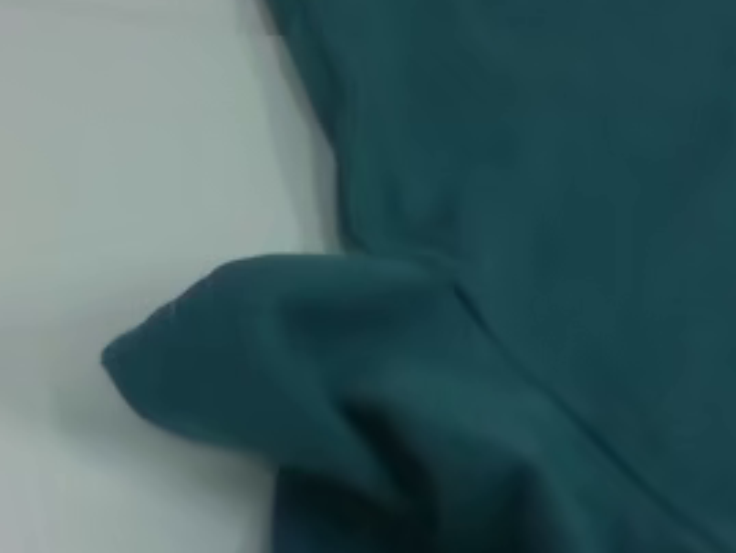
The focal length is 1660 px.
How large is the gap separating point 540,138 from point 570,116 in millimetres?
15

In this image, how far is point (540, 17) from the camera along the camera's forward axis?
424 mm

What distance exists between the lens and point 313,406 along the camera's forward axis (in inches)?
11.05

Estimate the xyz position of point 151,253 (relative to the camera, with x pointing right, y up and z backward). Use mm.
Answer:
(-40, 4, -306)

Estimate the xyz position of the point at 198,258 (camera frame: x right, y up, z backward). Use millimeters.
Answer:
(-32, 3, -310)

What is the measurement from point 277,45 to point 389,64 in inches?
1.15

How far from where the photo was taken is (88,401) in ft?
0.898

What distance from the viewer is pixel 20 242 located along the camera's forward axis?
0.294m

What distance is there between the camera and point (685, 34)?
0.442m

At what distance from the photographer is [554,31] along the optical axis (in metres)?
0.422

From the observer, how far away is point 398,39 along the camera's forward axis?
0.393 m

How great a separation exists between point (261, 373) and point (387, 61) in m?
0.126

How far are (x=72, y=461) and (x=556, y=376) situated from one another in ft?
0.347

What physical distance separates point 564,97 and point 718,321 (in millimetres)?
73

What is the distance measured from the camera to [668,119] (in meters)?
0.409

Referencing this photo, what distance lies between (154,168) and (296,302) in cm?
4.8

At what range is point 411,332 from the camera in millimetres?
311

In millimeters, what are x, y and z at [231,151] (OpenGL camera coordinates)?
(-28, 25, -335)
